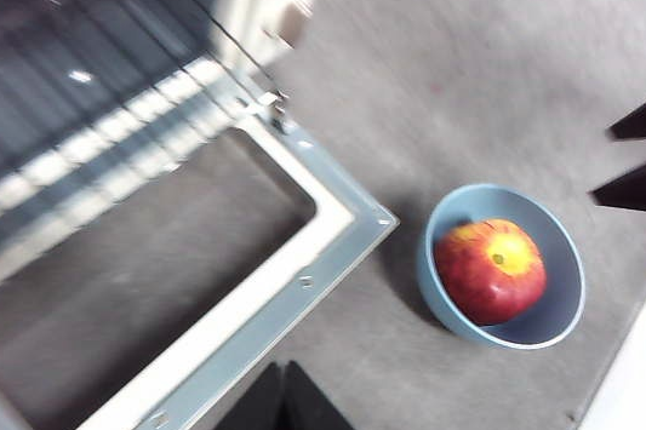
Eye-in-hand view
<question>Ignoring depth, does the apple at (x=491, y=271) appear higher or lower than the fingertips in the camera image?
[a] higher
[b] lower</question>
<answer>a</answer>
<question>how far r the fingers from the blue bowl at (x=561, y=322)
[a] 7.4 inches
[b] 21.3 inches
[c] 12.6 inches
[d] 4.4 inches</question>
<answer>c</answer>
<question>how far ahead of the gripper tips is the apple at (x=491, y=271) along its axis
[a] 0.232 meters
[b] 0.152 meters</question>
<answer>a</answer>
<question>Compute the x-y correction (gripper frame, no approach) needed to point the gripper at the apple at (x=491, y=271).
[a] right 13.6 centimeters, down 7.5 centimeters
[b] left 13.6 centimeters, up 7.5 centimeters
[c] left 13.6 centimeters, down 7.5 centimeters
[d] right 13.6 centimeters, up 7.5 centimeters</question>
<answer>a</answer>
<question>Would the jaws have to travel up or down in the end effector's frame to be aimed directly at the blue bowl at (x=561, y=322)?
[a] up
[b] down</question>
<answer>b</answer>
